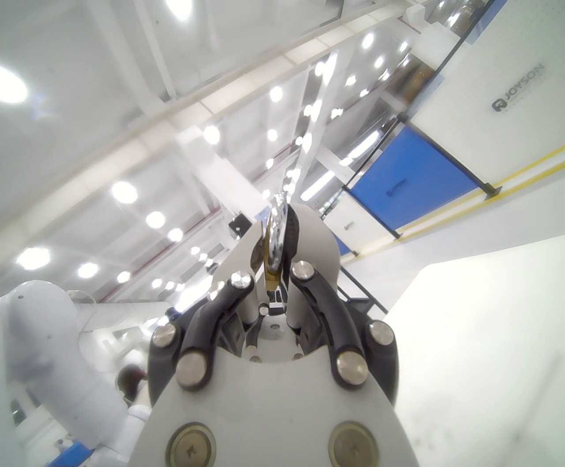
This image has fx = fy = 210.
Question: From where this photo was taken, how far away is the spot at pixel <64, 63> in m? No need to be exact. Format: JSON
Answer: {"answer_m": 2.1}

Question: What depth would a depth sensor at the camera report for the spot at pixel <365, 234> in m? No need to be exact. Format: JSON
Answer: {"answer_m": 3.9}

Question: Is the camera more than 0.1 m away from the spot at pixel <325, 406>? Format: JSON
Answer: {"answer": false}

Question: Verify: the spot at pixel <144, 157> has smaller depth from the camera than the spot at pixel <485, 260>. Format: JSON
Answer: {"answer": false}

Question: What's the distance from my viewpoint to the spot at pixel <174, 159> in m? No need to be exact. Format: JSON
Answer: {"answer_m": 3.6}

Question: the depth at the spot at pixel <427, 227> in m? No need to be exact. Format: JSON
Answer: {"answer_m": 2.7}

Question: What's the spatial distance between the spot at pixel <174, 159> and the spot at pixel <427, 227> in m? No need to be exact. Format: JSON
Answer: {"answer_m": 4.0}

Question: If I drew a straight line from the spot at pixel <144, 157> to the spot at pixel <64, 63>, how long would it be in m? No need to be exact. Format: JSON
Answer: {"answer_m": 1.3}

